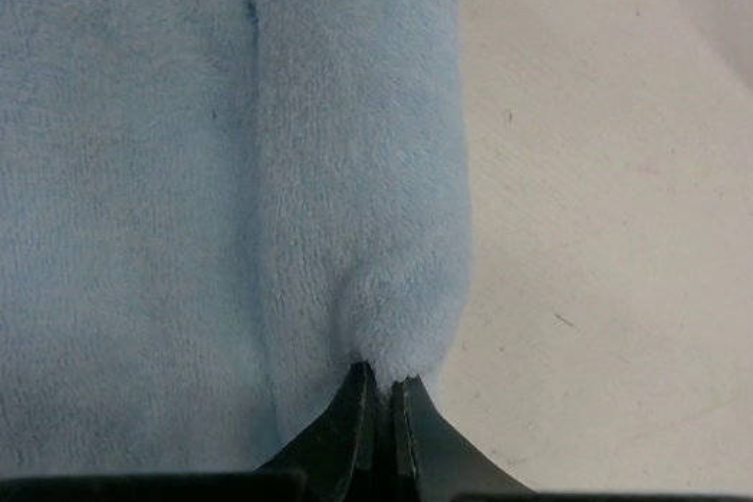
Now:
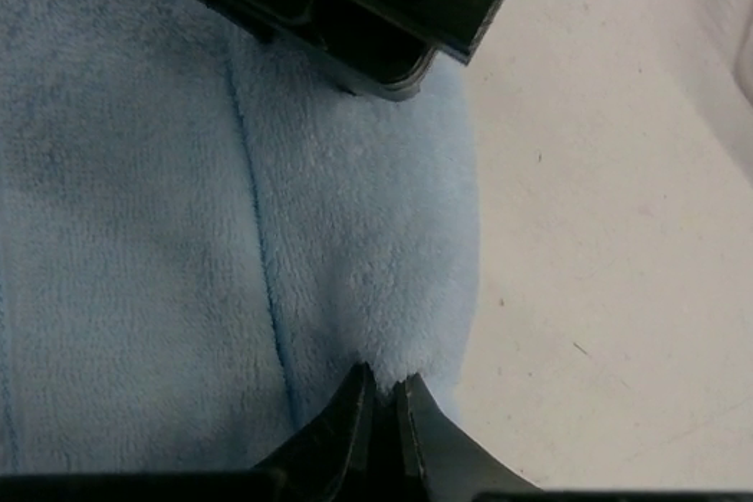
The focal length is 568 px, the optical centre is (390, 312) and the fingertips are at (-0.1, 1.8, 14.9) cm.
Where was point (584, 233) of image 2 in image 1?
[568, 196]
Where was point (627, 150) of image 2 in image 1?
[622, 102]
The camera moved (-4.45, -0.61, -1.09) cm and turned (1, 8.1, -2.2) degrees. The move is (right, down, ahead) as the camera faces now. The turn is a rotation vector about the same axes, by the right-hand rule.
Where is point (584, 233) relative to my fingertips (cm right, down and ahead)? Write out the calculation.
Same point in image 1: (568, 196)
Lens distortion: small
With the camera's turn undone = (568, 196) rotated by (-1, -8.1, 2.2) degrees = (487, 215)
Shift in x = 487 - 584 = -97 px
Pixels from centre = 487 - 390 = 97 px
Depth = (focal length * move right - pixels from centre * move ahead) / shift = (568 * (-4.45) - 97 * (-1.09)) / (-97) = (-2527.6 - (-105.73)) / (-97) = -2421.87 / (-97) = 25.0 cm
Right of the camera = (x - centre x) * depth / focal length = (584 - 390) * 25.0 / 568 = 8.5 cm
Down from the camera = (y - centre y) * depth / focal length = (233 - 312) * 25.0 / 568 = -3.5 cm
From the fingertips = (right, down, depth) - fingertips = (8.5, -3.5, 25.0) - (-0.1, 1.8, 14.9) = (8.6, -5.3, 10.1) cm
Would the fingertips close on that exact spot? no
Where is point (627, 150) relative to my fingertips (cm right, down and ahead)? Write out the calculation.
Same point in image 1: (622, 102)
Lens distortion: small
With the camera's turn undone = (622, 102) rotated by (-1, -8.1, 2.2) degrees = (539, 130)
Shift in x = 539 - 627 = -88 px
Pixels from centre = 539 - 390 = 149 px
Depth = (focal length * move right - pixels from centre * move ahead) / shift = (568 * (-4.45) - 149 * (-1.09)) / (-88) = (-2527.6 - (-162.41)) / (-88) = -2365.19 / (-88) = 26.9 cm
Right of the camera = (x - centre x) * depth / focal length = (627 - 390) * 26.9 / 568 = 11.2 cm
Down from the camera = (y - centre y) * depth / focal length = (150 - 312) * 26.9 / 568 = -7.7 cm
From the fingertips = (right, down, depth) - fingertips = (11.2, -7.7, 26.9) - (-0.1, 1.8, 14.9) = (11.3, -9.5, 12.0) cm
Would the fingertips close on that exact spot? no
